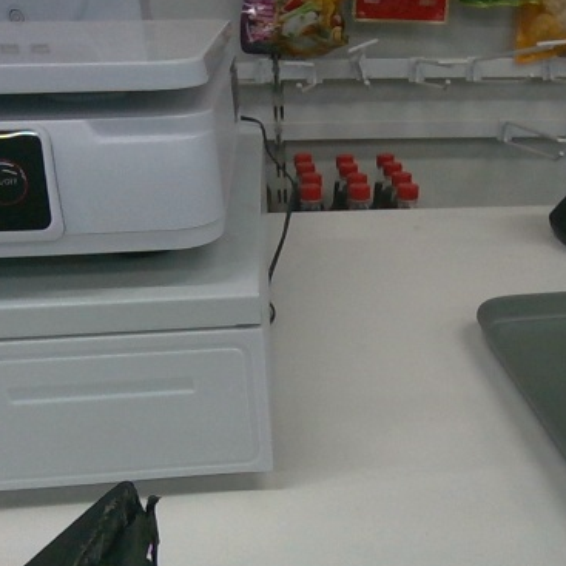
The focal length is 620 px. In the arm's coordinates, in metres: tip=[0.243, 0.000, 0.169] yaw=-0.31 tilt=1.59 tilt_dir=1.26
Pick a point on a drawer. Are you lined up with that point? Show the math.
Drawer: at (36, 281)
Spot straight below the gripper: below the image
Offset right in the image ≈ -0.138 m
Offset up in the image ≈ 0.175 m
Image right, in the arm's axes = (cos(yaw), sin(yaw)) = (cos(-0.31), sin(-0.31)) = (0.952, -0.305)
Image up, in the arm's axes = (-sin(yaw), cos(yaw)) = (0.305, 0.952)
Move = offset right × image right + offset up × image up = -0.138 × (0.952, -0.305) + 0.175 × (0.305, 0.952) = (-0.078, 0.209) m
Target = tip + move = (0.243, 0.000) + (-0.078, 0.209) = (0.165, 0.209) m
Length of the move = √((-0.078)² + 0.209²) = 0.223 m
Lined up (within 0.02 m)? 0.223 ≥ 0.02, so no
